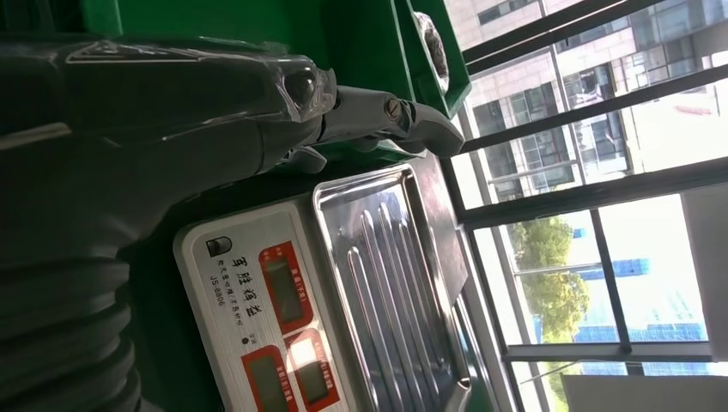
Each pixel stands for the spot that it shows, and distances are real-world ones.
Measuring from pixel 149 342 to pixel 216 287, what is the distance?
0.197 ft

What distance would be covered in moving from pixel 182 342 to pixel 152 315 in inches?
1.20

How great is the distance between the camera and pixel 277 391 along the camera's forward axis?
27.9cm

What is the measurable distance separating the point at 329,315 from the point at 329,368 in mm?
42

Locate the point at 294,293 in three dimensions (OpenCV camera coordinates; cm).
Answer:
(-5.4, 6.6, 29.4)

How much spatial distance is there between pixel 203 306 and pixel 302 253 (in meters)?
0.081

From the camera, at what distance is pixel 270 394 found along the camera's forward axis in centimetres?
27.6

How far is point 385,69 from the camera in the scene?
0.514 metres

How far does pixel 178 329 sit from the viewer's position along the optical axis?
0.909 ft

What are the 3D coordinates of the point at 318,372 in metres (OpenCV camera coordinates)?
(-0.036, 0.130, 0.295)

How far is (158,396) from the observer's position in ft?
0.856

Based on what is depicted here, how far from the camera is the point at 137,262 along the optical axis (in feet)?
0.877

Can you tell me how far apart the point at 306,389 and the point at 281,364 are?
29 millimetres

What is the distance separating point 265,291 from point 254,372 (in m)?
0.059

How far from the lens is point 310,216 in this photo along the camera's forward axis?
12.11 inches

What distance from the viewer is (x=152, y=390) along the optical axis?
25.9cm

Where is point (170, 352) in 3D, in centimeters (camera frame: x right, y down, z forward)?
(-14.2, 10.5, 27.1)

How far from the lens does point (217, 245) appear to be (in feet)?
0.895
